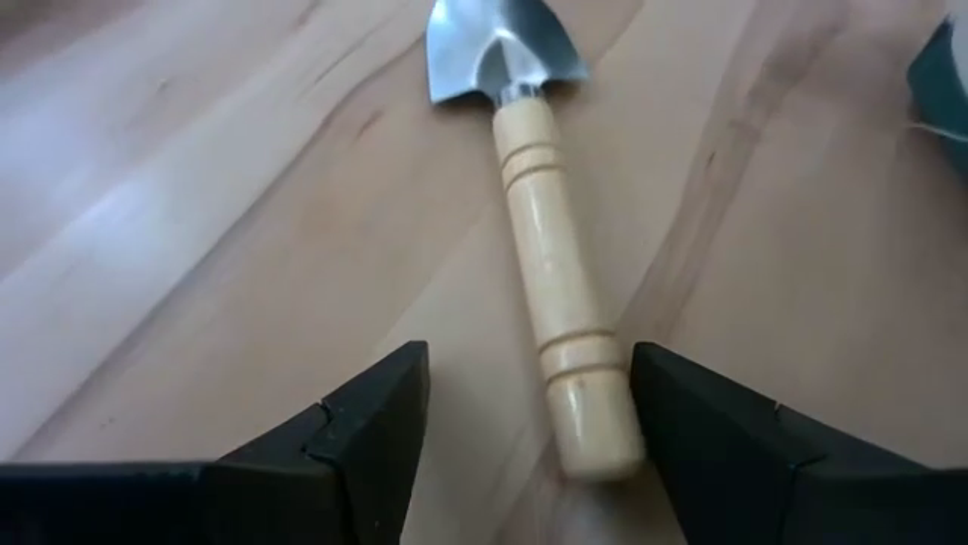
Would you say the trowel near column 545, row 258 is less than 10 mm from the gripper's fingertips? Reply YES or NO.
NO
